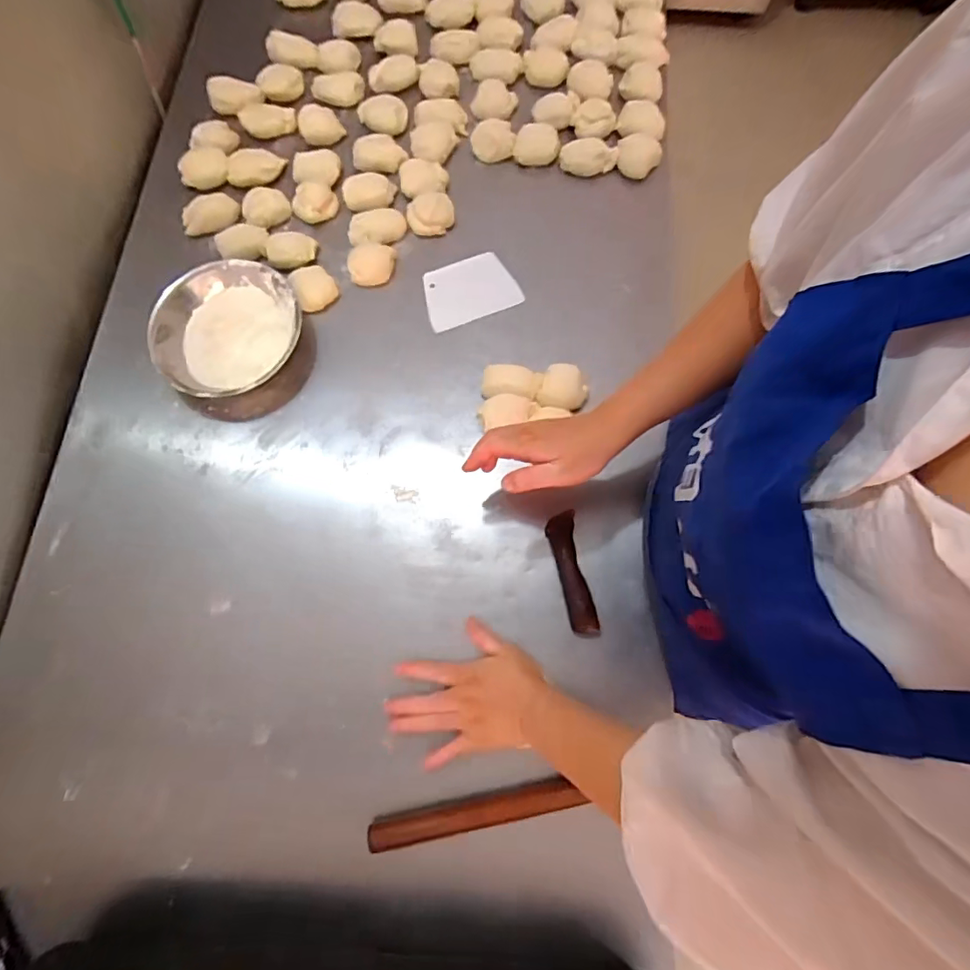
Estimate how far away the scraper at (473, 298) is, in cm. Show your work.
Edge pixels: (427, 313), (516, 281)
Real span ≈ 13.1 cm
Span in the image = √((516 - 427)² + (313 - 281)²) = 95 px
Focal length ≈ 520 px
Distance from the camera = focal length · real span / span in the image = 520 · 13.1 / 95 = 71.7 cm
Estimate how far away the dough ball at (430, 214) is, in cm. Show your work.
Edge pixels: (406, 214), (455, 214)
Real span ≈ 7.1 cm
Span in the image = 455 - 406 = 49 px
Distance from the camera = focal length · real span / span in the image = 520 · 7.1 / 49 = 75.3 cm
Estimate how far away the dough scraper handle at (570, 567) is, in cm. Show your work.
Edge pixels: (559, 513), (587, 637)
Real span ≈ 14.9 cm
Span in the image = √((587 - 559)² + (637 - 513)²) = 127 px
Distance from the camera = focal length · real span / span in the image = 520 · 14.9 / 127 = 61.0 cm
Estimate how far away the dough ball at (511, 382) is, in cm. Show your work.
Edge pixels: (482, 381), (541, 383)
Real span ≈ 7.7 cm
Span in the image = √((541 - 482)² + (383 - 381)²) = 59 px
Distance from the camera = focal length · real span / span in the image = 520 · 7.7 / 59 = 67.9 cm
